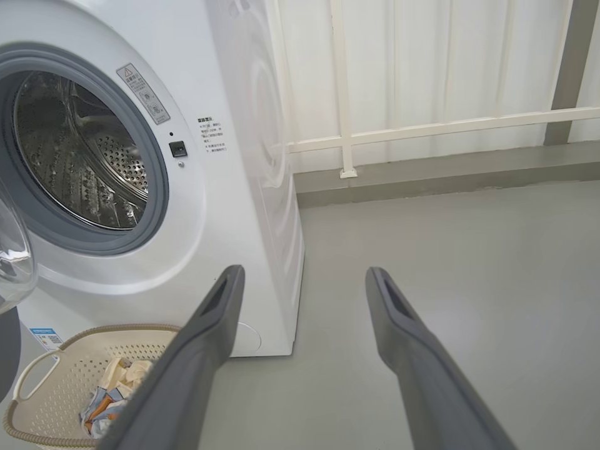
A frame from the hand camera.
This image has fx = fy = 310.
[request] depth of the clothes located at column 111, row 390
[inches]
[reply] 21.6 inches from the camera.
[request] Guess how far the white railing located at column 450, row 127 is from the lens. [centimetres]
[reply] Around 114.6 centimetres.
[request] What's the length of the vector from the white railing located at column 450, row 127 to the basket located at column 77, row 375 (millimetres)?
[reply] Approximately 1317 millimetres.
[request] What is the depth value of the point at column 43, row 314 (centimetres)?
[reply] Roughly 60.6 centimetres.
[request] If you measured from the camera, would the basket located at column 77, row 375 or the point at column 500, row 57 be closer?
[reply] I'd say the basket located at column 77, row 375.
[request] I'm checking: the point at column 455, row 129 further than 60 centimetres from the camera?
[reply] Yes
